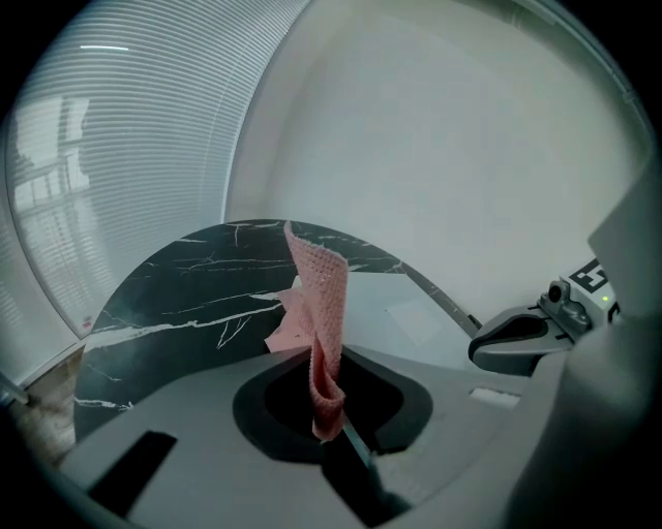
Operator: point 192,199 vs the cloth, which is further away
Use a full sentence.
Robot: Of the pair point 192,199 and the cloth, the one farther out is point 192,199.
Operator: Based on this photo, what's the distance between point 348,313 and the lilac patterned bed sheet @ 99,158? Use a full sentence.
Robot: The camera can't see the lilac patterned bed sheet from here.
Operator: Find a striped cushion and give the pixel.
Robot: I don't see a striped cushion.
